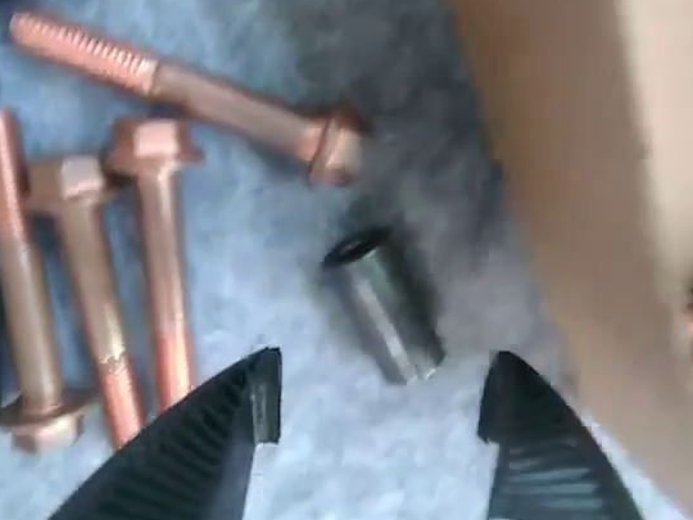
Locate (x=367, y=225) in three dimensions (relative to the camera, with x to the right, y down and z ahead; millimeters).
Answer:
(5, -9, 144)

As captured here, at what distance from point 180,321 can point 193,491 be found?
5.7 cm

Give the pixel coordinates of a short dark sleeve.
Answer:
(384, 302)

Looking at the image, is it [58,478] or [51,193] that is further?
[58,478]

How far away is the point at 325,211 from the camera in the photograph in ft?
0.463

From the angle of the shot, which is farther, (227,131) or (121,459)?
(227,131)

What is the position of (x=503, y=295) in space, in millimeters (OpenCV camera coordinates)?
(42, 10, 155)

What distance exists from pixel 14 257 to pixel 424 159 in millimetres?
95

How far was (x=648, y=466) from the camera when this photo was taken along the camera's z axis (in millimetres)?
137

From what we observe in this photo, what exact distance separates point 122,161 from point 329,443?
9.0cm

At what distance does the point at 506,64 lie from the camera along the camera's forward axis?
0.116 metres

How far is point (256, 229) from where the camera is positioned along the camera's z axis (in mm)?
140

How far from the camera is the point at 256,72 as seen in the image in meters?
0.130

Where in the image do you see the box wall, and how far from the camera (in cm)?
(576, 145), 10.0 cm

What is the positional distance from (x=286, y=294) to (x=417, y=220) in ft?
0.124

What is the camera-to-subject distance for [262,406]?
0.112 m

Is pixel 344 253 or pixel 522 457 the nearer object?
pixel 522 457

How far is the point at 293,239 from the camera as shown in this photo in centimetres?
14.2

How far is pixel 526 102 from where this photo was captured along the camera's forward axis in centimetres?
11.3
